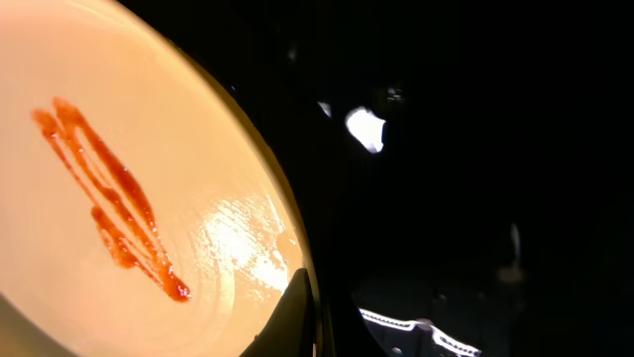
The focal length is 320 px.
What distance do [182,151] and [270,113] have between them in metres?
0.033

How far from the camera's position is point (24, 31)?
96 mm

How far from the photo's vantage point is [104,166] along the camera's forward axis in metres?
0.108

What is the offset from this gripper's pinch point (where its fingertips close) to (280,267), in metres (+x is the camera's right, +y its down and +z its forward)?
(-0.010, -0.007, 0.005)

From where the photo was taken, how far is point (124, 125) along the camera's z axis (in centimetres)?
10.0

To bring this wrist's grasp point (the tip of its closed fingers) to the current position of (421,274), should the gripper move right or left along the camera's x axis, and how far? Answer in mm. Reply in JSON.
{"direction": "right", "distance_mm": 28}

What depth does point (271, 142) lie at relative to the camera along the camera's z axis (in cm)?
8.6

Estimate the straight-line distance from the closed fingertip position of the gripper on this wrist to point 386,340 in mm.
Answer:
32

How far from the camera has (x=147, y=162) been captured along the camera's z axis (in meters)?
0.102

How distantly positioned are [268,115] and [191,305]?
0.080 meters

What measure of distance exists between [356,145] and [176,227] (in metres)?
0.070

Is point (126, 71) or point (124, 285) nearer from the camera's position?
point (126, 71)

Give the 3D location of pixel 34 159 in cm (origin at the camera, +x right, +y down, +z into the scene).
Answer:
(-10.2, -0.7, 11.6)

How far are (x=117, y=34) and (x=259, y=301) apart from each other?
9.1 cm

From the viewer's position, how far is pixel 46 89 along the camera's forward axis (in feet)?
0.337

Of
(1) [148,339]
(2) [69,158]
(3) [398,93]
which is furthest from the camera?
(1) [148,339]

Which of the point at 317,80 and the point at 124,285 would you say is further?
the point at 124,285

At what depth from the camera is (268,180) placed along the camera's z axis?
0.300 ft

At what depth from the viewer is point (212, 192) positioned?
0.325ft

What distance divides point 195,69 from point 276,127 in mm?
27

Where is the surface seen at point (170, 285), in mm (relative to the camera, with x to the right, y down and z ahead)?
(-53, 40, 119)

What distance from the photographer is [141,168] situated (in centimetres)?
10.4

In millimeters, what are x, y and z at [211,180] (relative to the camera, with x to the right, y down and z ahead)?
(-31, 1, 98)

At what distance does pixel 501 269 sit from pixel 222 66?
0.278 feet

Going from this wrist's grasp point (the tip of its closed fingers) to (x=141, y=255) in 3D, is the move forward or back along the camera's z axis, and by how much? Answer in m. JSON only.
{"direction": "forward", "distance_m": 0.024}

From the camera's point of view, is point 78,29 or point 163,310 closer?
point 78,29

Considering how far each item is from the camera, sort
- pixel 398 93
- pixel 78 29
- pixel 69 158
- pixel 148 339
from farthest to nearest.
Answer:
pixel 148 339
pixel 69 158
pixel 78 29
pixel 398 93
